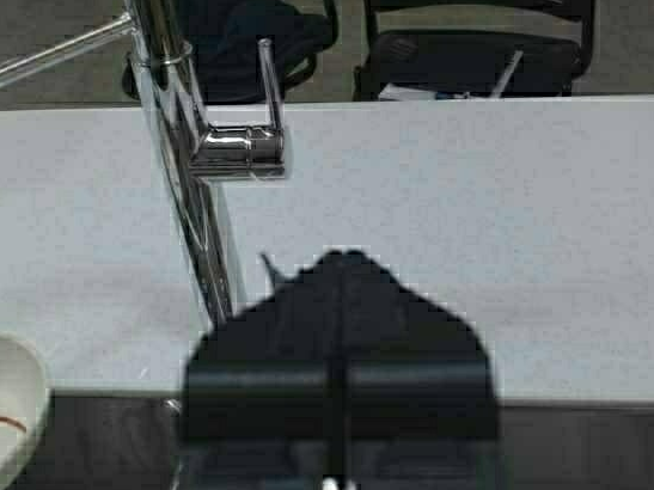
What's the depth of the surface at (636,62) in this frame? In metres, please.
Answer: Estimated at 2.601 metres.
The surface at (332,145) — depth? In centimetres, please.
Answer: I'd say 84.9 centimetres.
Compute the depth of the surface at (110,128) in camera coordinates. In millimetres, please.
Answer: Close to 934 millimetres.
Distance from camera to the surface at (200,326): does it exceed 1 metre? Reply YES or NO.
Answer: NO
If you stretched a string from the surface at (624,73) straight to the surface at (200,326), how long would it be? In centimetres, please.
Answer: About 230.5 centimetres.
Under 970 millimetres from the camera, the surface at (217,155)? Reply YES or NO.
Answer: YES
